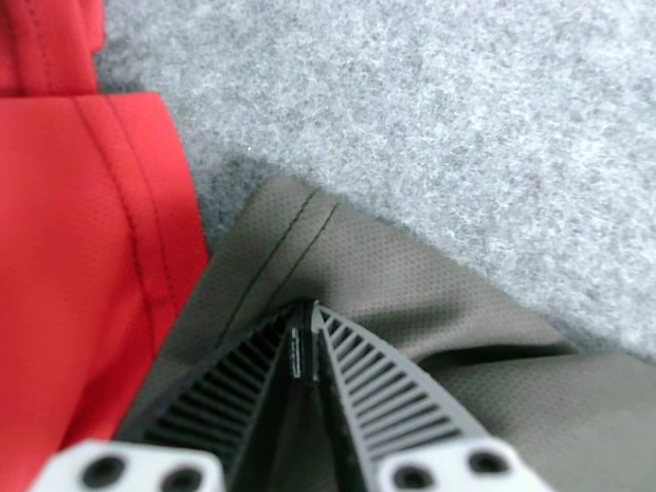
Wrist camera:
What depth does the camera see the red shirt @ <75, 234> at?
11.7 centimeters
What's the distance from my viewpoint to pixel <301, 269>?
13.0 centimeters
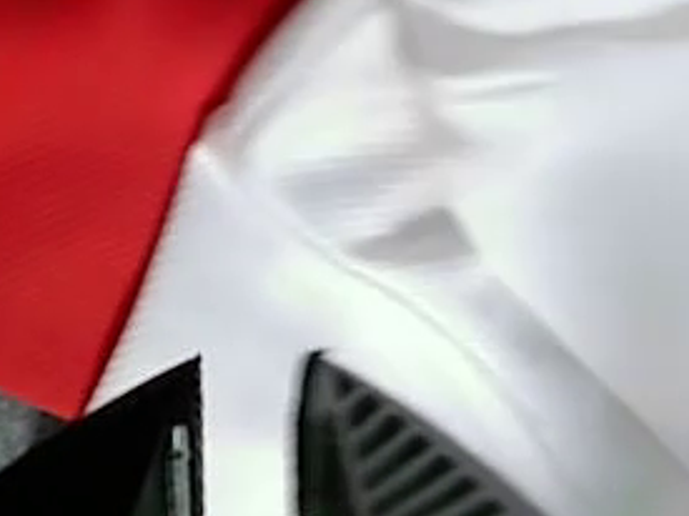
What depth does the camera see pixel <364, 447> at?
11.3 centimeters
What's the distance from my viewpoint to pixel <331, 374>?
12.7 centimeters
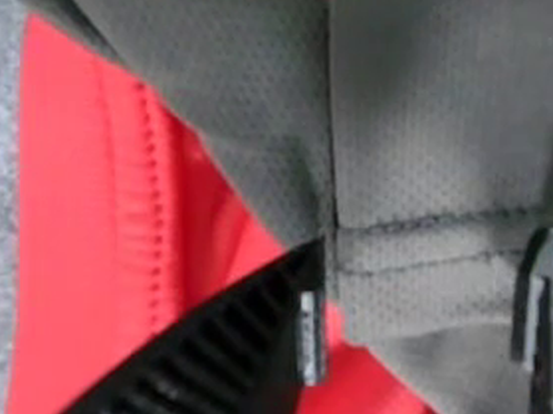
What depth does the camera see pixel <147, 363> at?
10.3 centimeters
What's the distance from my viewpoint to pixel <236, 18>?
12.5 centimeters
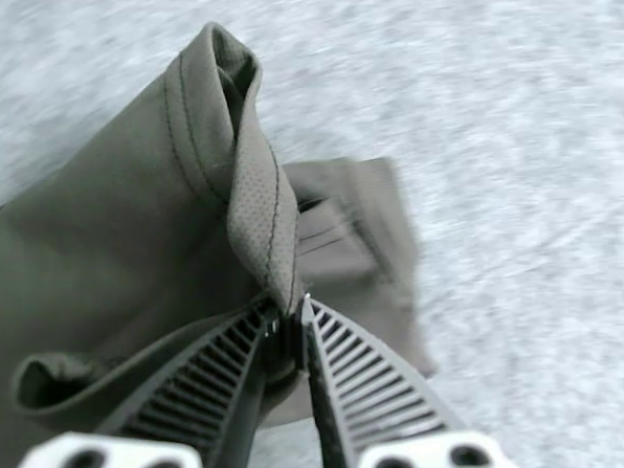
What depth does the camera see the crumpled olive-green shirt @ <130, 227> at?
15.7 centimeters
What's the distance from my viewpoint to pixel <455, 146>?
22.6 centimeters
